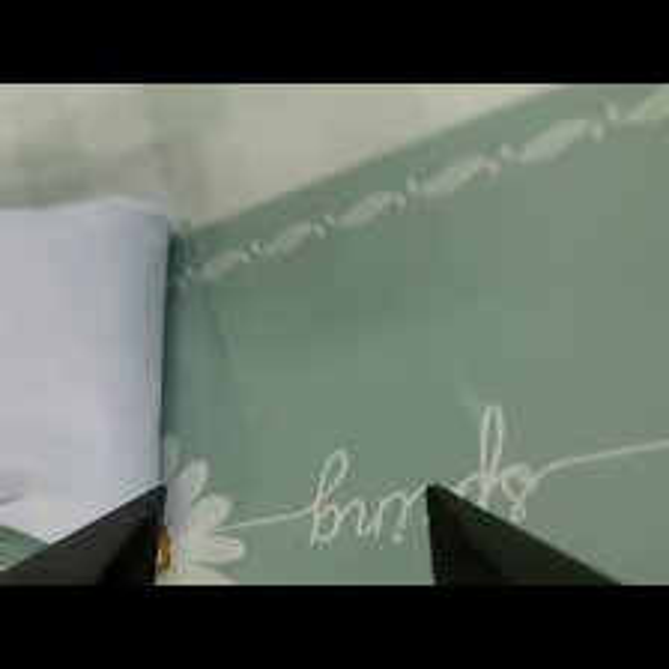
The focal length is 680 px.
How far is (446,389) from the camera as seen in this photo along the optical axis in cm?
26.0

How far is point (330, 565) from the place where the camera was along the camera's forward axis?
0.29 metres

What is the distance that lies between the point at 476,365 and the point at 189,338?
133 millimetres

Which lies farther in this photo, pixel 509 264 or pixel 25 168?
pixel 25 168

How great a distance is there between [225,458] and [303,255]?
9.9cm

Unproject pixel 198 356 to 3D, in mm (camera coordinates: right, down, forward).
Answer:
(-42, -7, 316)

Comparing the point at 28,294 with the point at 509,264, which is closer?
the point at 509,264

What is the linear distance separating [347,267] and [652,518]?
14.2 centimetres

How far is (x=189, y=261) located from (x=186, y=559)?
14.2cm

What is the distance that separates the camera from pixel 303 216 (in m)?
0.29

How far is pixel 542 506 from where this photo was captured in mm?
244

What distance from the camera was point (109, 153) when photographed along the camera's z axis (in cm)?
33.0

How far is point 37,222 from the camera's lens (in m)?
0.34

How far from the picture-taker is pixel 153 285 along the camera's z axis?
12.68 inches

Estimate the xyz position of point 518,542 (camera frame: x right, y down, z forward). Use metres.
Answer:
(0.051, 0.038, 0.153)

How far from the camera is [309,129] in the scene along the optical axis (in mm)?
284

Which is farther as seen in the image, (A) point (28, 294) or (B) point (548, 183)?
(A) point (28, 294)

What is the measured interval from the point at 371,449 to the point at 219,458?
76 mm

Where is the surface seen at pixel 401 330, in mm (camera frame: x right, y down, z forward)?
(44, -16, 268)

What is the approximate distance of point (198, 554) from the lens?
0.32 metres

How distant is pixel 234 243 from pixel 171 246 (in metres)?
0.04
